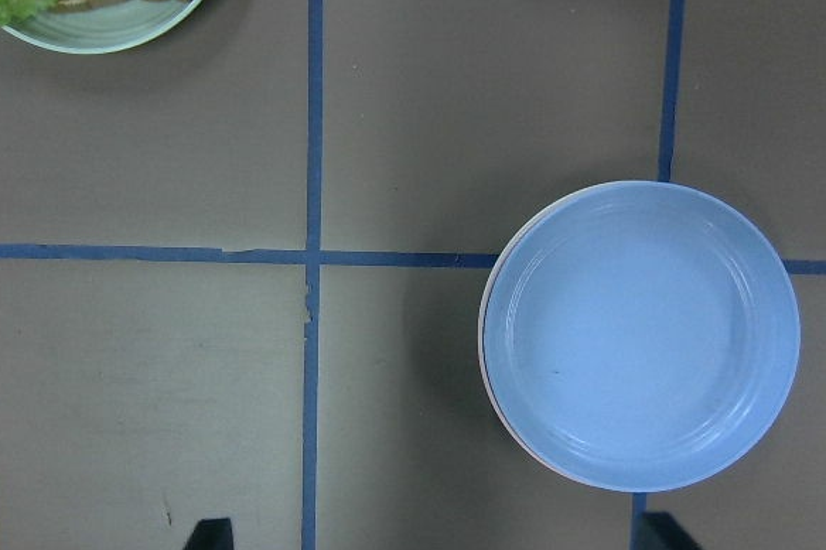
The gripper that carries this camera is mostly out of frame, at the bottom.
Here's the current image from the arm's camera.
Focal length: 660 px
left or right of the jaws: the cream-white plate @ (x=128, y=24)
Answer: Left
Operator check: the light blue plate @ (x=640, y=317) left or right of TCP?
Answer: Right
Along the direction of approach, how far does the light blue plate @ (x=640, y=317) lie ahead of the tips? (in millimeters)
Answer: 304 mm
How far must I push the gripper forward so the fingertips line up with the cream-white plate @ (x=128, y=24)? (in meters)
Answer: 0.301 m
